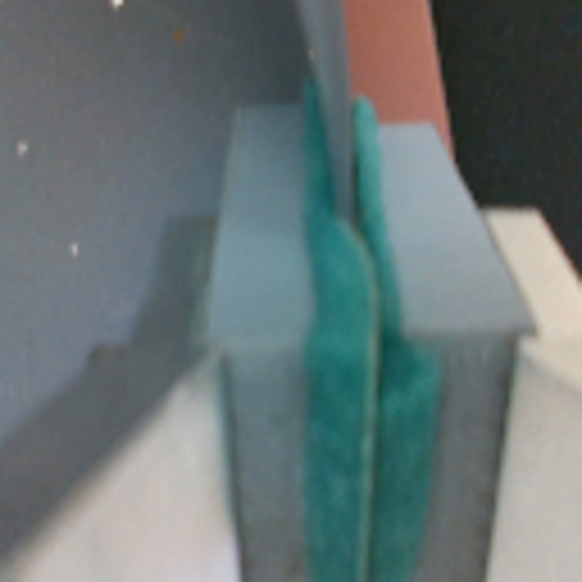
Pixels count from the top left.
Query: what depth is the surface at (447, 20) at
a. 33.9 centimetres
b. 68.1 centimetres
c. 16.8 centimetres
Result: c
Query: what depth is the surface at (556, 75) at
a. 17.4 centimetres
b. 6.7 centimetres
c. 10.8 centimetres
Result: a
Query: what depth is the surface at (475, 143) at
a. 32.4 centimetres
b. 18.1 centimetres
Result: b
